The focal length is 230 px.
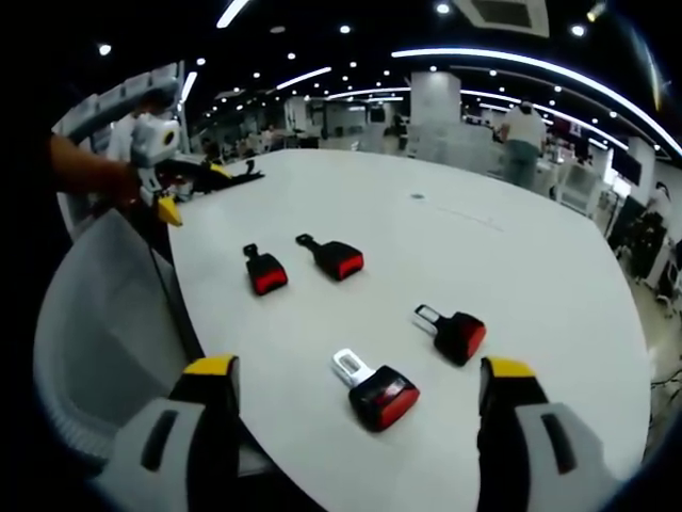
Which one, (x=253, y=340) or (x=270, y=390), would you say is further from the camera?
(x=253, y=340)

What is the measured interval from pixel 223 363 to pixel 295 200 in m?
0.581

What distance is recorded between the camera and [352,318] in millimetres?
264

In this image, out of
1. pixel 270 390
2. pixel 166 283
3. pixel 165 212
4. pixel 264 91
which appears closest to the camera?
pixel 270 390

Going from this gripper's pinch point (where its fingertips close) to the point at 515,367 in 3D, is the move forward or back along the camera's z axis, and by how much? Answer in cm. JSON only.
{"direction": "back", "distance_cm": 5.1}

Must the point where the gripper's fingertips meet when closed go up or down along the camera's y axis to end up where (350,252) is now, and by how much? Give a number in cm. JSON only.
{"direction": "up", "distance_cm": 7.4}

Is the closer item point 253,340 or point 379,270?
point 253,340

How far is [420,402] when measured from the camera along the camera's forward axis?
0.172m

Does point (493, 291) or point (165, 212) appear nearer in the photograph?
point (165, 212)

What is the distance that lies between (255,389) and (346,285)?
0.606ft

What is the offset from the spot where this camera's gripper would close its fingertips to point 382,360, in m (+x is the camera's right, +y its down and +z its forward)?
(0.030, 0.041, 0.090)

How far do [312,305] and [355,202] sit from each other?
0.366m

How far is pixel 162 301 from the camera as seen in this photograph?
254 mm

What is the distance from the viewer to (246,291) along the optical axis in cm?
30.7

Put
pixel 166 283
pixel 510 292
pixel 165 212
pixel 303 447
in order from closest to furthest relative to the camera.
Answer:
1. pixel 303 447
2. pixel 165 212
3. pixel 510 292
4. pixel 166 283

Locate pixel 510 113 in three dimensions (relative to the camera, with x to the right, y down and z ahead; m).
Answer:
(1.851, -1.677, 1.629)

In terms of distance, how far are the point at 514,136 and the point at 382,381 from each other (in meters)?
2.773

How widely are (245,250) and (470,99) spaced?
712.7cm

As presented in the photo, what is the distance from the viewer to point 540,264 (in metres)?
0.328

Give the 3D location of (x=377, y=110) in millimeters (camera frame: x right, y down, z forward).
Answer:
(824, -4267, 5318)

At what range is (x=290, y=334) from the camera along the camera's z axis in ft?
0.805

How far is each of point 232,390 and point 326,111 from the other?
6992 mm

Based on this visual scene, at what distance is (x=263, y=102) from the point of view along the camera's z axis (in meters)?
4.899

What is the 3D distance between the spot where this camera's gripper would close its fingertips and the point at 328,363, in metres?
0.102

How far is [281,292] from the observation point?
30.3cm

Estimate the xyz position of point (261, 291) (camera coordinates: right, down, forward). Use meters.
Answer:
(-0.121, 0.043, 0.293)

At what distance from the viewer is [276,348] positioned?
0.230m
